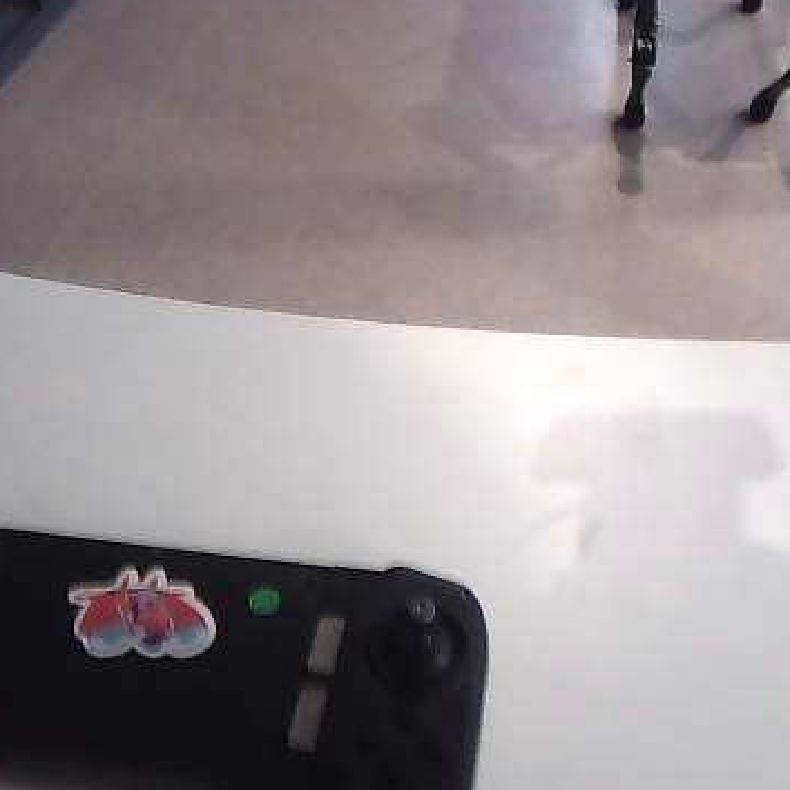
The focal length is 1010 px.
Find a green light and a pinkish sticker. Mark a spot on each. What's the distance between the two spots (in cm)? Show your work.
Green light: at (264, 599), depth ≈ 32.8 cm
Pinkish sticker: at (150, 614), depth ≈ 32.4 cm
Offset across the image ≈ 3.6 cm
Depth offset = 32.8 - 32.4 = 0.4 cm
Total distance = √(offset across the image² + depth offset²) = √(3.6² + 0.4²) = 3.6 cm
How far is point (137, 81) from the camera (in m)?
1.982
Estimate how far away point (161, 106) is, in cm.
192.2
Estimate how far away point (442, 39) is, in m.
2.059
